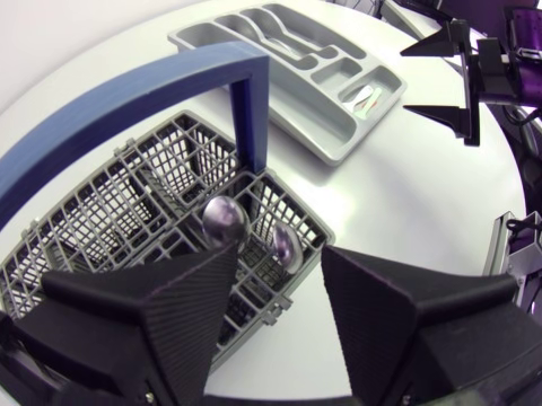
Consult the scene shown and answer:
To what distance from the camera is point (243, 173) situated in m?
0.166

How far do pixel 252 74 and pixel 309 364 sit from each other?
0.250m

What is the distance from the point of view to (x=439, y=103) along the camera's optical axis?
17.61 inches

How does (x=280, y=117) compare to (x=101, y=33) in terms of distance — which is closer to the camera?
(x=280, y=117)

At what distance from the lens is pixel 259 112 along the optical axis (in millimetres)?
124

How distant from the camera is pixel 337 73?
401 millimetres

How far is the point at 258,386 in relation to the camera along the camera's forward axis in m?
0.201

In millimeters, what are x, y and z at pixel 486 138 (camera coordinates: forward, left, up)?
(426, -501, 141)

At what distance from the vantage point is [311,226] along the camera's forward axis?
16.3cm

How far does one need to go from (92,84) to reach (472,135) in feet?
1.959

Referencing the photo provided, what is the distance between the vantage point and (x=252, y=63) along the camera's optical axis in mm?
91

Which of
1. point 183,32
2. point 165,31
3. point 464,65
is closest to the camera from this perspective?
point 464,65

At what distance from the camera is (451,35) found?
0.642ft

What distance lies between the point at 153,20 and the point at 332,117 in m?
0.528

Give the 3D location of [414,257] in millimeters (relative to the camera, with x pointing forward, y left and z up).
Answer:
(279, -179, -72)

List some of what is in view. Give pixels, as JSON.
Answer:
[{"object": "blue handle", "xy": [97, 113]}, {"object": "basket", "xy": [97, 226]}]

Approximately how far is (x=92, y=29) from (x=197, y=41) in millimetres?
306

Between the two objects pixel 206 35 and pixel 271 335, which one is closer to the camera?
pixel 271 335
